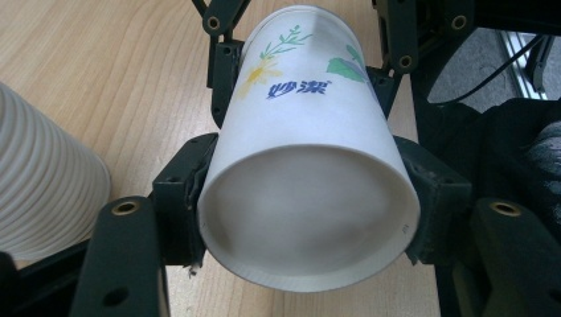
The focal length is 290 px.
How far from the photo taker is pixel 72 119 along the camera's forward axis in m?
0.203

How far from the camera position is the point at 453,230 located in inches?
2.94

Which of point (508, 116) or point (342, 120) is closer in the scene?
point (342, 120)

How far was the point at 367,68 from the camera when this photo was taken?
12.4cm

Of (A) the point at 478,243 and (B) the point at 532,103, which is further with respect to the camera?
(B) the point at 532,103

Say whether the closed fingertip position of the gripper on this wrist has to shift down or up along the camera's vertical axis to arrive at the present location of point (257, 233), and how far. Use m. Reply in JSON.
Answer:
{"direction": "down", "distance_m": 0.018}

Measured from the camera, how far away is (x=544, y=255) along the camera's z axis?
55 mm

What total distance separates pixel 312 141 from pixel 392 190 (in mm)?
25

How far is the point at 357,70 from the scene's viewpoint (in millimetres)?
89

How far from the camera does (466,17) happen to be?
0.344 feet

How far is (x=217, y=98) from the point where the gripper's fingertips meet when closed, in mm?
51

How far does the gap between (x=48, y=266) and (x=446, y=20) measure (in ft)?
0.465

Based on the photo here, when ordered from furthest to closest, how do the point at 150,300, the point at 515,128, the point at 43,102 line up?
1. the point at 515,128
2. the point at 43,102
3. the point at 150,300

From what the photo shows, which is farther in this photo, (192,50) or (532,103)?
(532,103)

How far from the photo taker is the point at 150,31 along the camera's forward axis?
24.1cm

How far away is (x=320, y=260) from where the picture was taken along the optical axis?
0.265 feet

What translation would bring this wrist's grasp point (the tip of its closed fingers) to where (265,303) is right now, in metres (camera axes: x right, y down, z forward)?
(-0.018, 0.076, 0.043)

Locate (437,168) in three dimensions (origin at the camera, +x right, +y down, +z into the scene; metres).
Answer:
(0.043, 0.003, 0.079)

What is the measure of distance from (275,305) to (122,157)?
0.444 feet

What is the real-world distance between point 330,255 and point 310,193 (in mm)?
22

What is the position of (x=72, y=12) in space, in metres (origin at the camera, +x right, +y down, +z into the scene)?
(-0.183, -0.128, 0.249)

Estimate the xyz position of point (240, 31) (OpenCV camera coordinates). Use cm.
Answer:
(-3.4, -10.8, 24.1)

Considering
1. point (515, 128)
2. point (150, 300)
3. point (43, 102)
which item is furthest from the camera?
point (515, 128)

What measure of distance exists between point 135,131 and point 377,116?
6.95 inches

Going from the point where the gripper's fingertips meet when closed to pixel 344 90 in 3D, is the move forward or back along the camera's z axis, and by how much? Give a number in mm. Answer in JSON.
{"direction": "back", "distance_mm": 35}

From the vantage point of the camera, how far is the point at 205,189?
69 mm

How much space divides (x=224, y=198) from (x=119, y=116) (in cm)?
17.1
